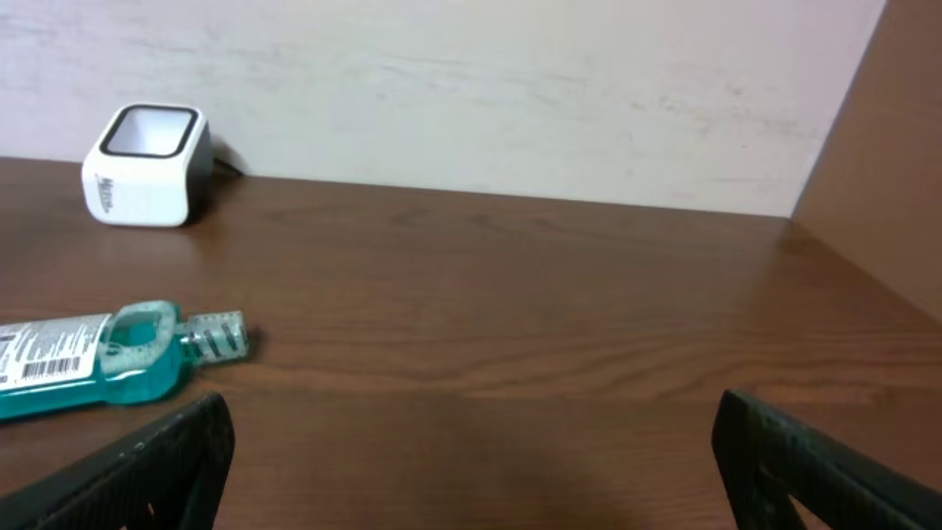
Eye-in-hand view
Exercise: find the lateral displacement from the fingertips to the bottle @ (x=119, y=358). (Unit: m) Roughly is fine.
0.19 meters to the left.

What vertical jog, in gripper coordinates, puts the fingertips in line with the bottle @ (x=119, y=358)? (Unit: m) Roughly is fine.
It's 0.09 meters down in the gripper's frame.

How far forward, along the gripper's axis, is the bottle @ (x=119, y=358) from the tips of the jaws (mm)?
The bottle @ (x=119, y=358): 144 millimeters.

